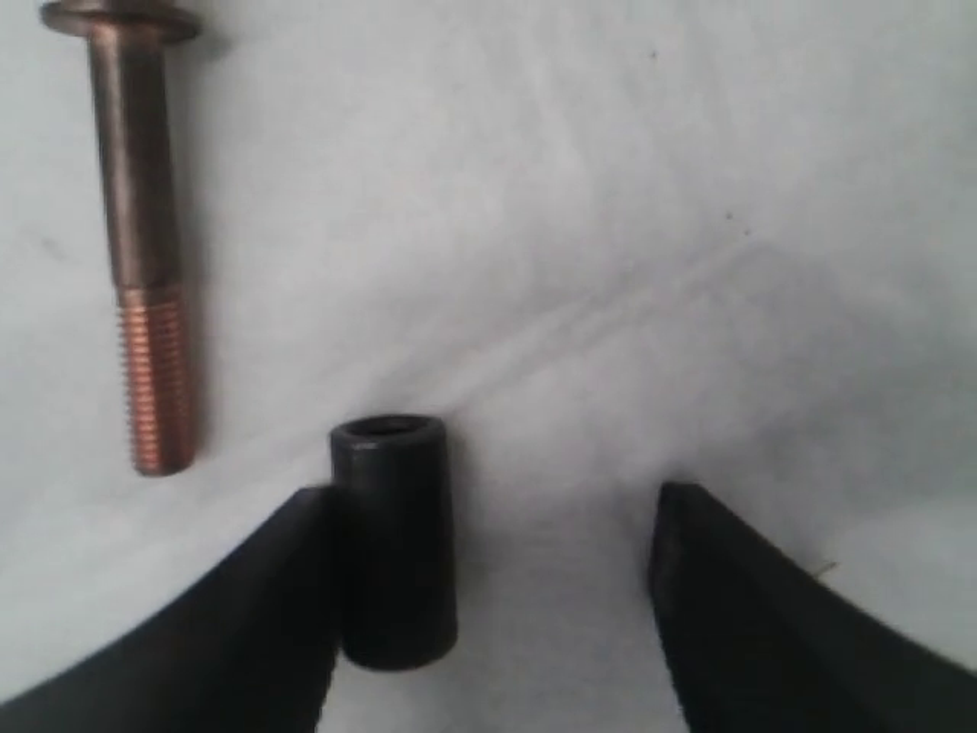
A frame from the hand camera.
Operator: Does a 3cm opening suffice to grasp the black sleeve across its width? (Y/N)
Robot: Y
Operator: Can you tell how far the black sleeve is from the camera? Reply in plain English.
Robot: Maybe 11cm.
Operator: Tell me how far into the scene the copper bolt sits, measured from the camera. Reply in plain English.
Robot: Its depth is about 11cm.
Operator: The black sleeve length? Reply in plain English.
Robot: around 4cm
